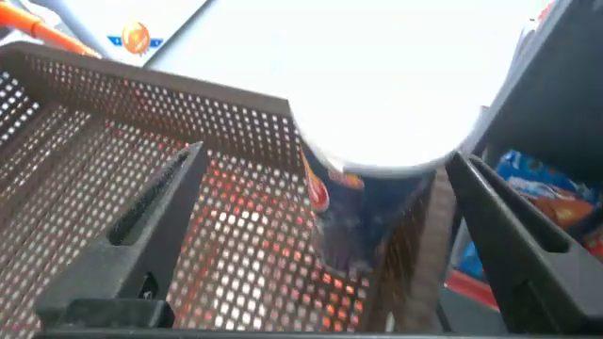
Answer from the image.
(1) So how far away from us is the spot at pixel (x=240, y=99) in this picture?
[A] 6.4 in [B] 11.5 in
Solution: [B] 11.5 in
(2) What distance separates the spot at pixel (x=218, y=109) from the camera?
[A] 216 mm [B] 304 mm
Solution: [B] 304 mm
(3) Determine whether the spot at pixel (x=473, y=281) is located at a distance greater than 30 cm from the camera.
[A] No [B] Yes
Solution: [B] Yes
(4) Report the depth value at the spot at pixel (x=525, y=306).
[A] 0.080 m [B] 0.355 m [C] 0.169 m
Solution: [A] 0.080 m
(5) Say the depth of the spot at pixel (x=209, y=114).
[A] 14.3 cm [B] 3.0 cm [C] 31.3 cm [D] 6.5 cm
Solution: [C] 31.3 cm
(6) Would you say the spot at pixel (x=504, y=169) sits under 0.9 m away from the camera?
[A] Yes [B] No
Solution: [A] Yes
